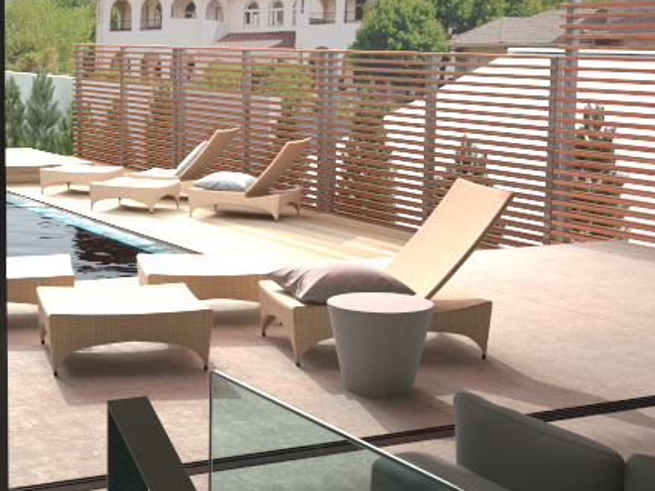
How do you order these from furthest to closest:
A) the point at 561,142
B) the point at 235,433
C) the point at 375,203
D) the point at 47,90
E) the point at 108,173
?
the point at 47,90 > the point at 108,173 > the point at 375,203 > the point at 561,142 > the point at 235,433

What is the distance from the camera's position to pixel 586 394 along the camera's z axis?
6.23m

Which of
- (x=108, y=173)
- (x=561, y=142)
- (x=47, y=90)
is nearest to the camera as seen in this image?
(x=561, y=142)

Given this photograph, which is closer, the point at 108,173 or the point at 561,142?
the point at 561,142

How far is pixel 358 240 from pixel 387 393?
21.9ft

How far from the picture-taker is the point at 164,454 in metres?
2.07

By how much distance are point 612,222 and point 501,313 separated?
10.8 feet

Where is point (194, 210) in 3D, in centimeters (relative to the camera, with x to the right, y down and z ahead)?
(-144, -38, 1469)

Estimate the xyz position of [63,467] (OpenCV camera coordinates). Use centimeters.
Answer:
(-96, 81, 494)

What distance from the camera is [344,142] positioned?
1425cm

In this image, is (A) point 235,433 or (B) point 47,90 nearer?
(A) point 235,433

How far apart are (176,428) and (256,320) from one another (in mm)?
2153

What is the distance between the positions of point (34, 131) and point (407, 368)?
62.9ft

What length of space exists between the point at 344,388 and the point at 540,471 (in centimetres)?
377

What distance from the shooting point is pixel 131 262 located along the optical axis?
1125 centimetres

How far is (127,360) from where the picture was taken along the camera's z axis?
657 centimetres

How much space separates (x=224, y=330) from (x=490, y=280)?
7.80ft

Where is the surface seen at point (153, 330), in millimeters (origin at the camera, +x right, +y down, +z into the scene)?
(-815, 397, 6330)

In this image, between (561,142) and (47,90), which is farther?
(47,90)

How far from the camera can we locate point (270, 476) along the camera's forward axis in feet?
7.15

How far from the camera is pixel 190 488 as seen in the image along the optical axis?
80.0 inches

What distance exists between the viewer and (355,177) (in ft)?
46.3

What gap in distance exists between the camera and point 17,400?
5794 millimetres
